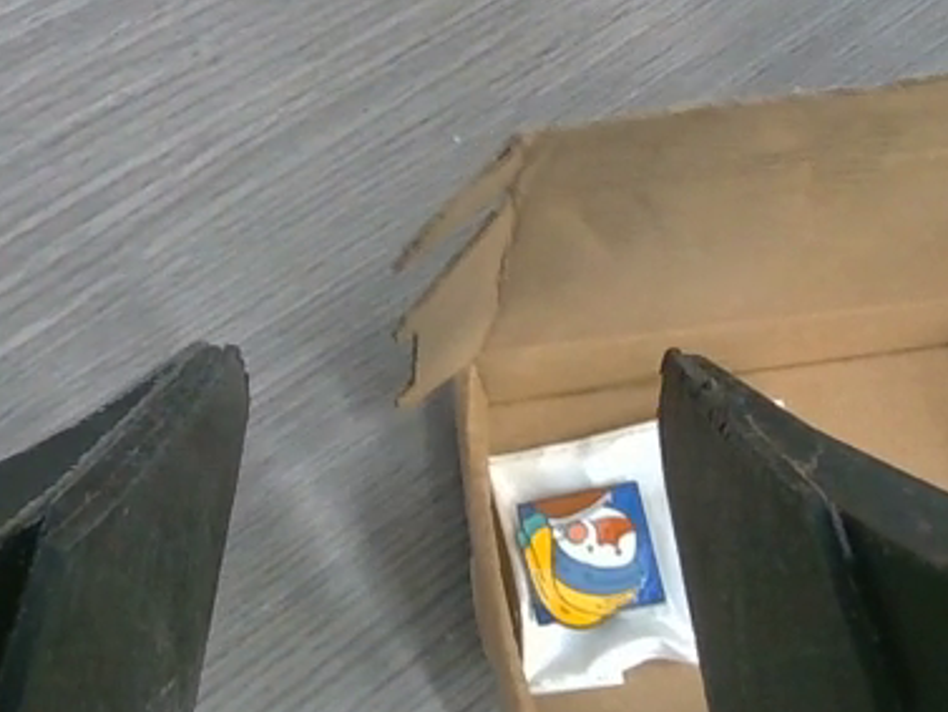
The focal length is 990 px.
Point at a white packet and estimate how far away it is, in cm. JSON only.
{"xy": [584, 511], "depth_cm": 20.8}
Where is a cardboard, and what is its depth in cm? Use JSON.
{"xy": [853, 247], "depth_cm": 17.0}
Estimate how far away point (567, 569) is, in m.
0.204
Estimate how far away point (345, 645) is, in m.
0.211
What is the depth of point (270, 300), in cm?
22.4
